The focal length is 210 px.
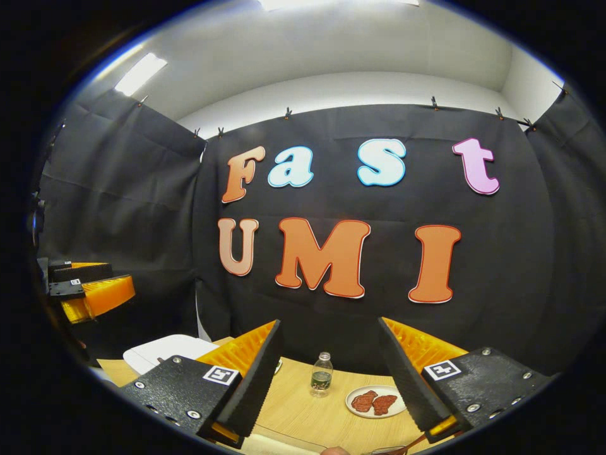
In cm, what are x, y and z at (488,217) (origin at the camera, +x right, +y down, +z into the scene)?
(65.7, -4.5, 49.0)

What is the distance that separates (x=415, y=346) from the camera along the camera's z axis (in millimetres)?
86

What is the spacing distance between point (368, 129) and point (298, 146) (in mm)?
328

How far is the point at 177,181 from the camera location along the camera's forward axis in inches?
37.27

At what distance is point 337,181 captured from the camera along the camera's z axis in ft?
2.517

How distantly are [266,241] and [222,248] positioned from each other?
0.291 m

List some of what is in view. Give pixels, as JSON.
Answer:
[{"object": "water bottle", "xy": [320, 375]}, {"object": "brown wooden spoon handle", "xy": [414, 441]}, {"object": "table", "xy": [298, 413]}, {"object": "rice cooker", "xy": [169, 349]}]

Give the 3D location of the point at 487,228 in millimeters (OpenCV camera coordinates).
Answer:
(646, -1, 489)

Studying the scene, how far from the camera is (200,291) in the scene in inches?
40.67

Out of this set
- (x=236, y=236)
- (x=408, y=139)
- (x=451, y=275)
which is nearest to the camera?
(x=451, y=275)

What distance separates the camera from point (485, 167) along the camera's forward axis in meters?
0.506

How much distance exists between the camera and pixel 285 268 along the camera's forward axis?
811mm

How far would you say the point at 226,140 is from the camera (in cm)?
112.8

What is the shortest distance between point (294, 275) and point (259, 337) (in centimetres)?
68.7

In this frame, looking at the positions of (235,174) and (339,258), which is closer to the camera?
(339,258)

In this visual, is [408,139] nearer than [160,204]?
Yes

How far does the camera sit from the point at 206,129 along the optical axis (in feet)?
4.240

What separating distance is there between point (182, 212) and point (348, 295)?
984 millimetres
